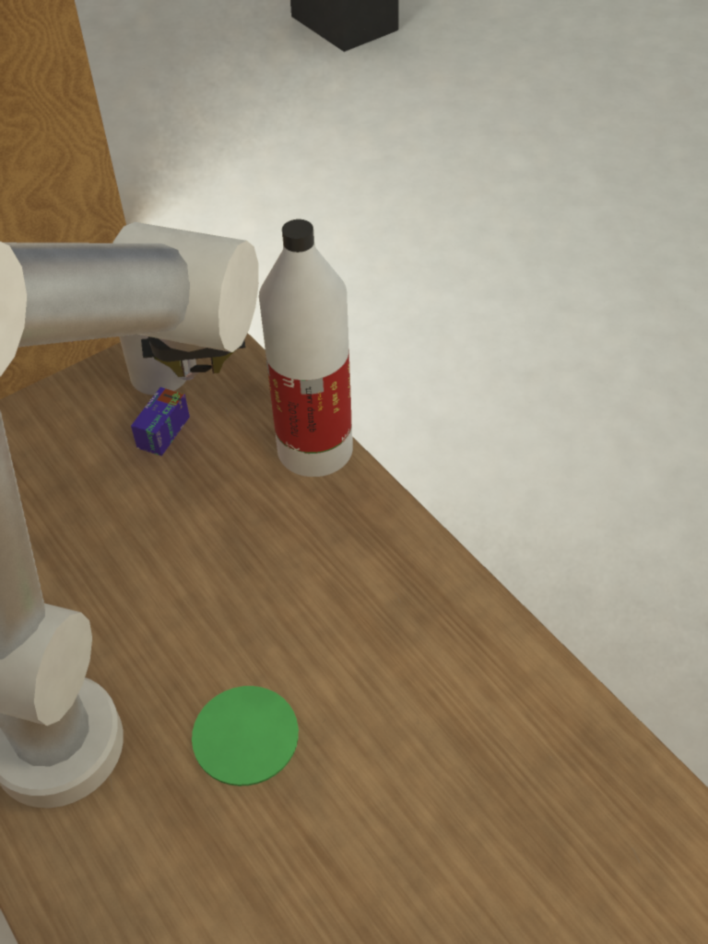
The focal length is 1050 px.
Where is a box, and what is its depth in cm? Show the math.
Location: (160, 421)
Endpoints: (140, 449), (180, 392)
Size in the image = sqrt((180 - 140)^2 + (449 - 392)^2) = 70 px
Actual size: about 8.0 cm
Distance from the camera = focal length * actual size / size in the image = 1050 * 8.0 / 70 = 120.0 cm
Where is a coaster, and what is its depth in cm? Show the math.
Location: (245, 736)
Endpoints: (192, 736), (298, 736)
Size in the image = 298 - 192 = 106 px
Actual size: about 10.0 cm
Distance from the camera = focal length * actual size / size in the image = 1050 * 10.0 / 106 = 99.1 cm
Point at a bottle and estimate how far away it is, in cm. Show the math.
Location: (307, 356)
Endpoints: (265, 349), (348, 346)
Size in the image = sqrt((348 - 265)^2 + (349 - 346)^2) = 83 px
Actual size: about 8.5 cm
Distance from the camera = focal length * actual size / size in the image = 1050 * 8.5 / 83 = 107.5 cm
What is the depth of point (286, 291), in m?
1.007
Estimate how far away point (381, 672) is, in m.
1.030
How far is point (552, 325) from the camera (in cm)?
228.1
